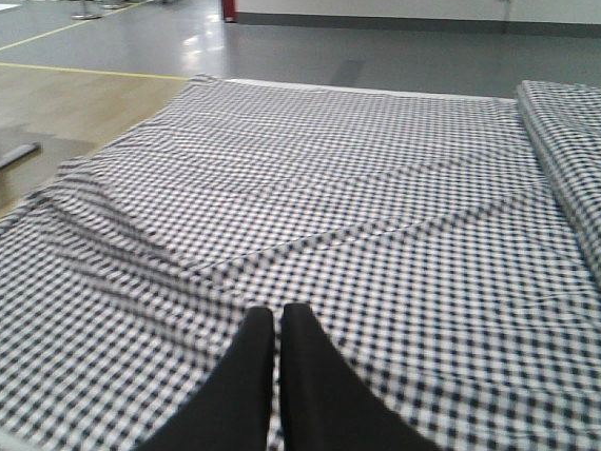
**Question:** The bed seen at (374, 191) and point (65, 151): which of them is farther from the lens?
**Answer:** Point (65, 151)

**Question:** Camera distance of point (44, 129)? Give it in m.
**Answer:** Approximately 2.832 m

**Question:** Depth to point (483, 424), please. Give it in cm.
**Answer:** Approximately 61.3 cm

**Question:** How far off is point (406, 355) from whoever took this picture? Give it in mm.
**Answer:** Approximately 703 mm

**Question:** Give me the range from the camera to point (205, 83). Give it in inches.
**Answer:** Approximately 68.9 in

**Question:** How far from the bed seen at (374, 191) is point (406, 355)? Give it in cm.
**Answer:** Approximately 45.0 cm

